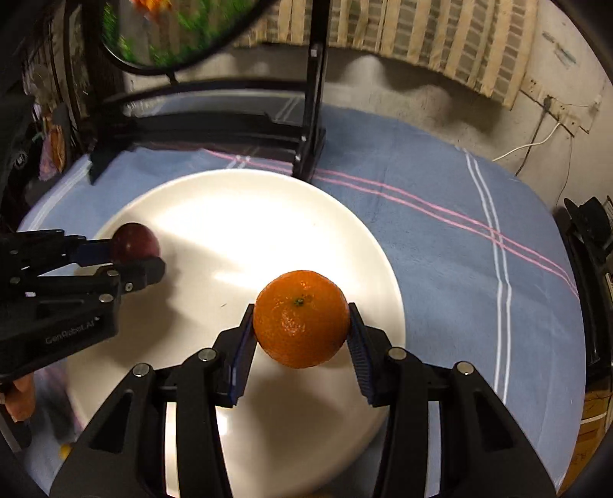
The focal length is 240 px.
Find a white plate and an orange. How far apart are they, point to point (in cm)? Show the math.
White plate: pixel (230, 230), depth ≈ 19.3 cm
Orange: pixel (301, 313), depth ≈ 9.1 cm
Offset across the image ≈ 7.4 cm
Depth offset = 19.3 − 9.1 = 10.2 cm
Straight-line distance = √(offset across the image² + depth offset²) = √(7.4² + 10.2²) = 12.6 cm
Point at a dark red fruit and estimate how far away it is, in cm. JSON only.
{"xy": [133, 241], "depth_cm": 12.4}
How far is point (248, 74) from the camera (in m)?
0.735
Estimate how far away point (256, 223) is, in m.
0.194
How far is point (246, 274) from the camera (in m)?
0.173
